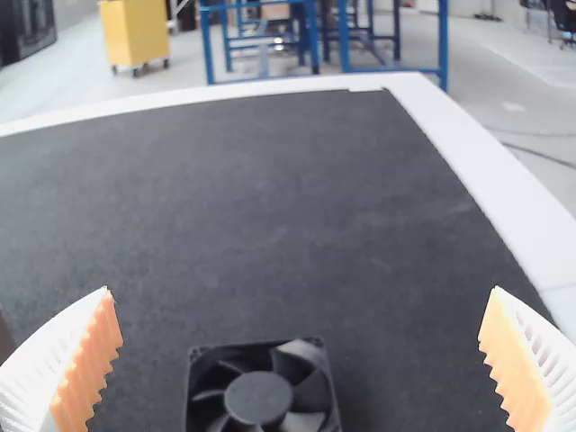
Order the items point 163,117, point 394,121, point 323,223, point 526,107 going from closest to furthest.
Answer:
1. point 323,223
2. point 394,121
3. point 163,117
4. point 526,107

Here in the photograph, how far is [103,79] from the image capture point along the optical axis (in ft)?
12.761

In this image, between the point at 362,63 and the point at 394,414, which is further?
the point at 362,63

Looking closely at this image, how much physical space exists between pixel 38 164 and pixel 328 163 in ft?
1.617

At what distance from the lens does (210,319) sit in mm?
393

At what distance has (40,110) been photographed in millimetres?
3361

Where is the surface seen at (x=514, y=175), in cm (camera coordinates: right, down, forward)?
(28.7, -6.6, 58.9)

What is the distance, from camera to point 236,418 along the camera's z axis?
0.269 m

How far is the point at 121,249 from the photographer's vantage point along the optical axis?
0.491 m

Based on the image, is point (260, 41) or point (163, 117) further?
point (260, 41)

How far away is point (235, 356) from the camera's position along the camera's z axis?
1.040ft

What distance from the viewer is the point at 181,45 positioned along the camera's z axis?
482.9 cm

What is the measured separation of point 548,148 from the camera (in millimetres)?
2329

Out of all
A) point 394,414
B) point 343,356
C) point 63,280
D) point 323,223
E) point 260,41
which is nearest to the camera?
point 394,414

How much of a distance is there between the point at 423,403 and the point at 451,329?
3.05 inches

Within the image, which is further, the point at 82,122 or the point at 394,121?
the point at 82,122

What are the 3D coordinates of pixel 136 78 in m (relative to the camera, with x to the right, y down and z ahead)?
(-1.320, -1.233, 3.782)

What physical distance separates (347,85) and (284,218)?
0.528m

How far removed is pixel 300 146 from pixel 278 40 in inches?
138.54

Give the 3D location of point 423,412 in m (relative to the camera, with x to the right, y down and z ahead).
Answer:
(0.085, 0.123, 0.296)

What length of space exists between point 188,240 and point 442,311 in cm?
26.1

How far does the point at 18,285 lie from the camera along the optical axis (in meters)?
0.442

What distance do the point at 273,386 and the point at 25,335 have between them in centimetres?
24.7
